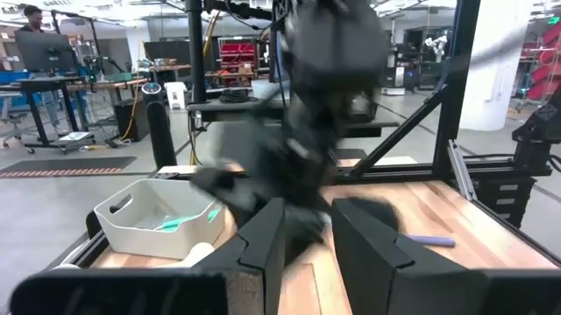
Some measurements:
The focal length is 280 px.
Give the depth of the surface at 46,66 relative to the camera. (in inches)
133.1 in

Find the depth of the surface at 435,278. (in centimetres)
4.7 cm

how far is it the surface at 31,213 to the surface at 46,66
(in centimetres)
206.3 cm

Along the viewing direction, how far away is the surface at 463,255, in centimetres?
44.3 cm

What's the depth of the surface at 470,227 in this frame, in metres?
0.513 m

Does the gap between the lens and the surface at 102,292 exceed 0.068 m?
no

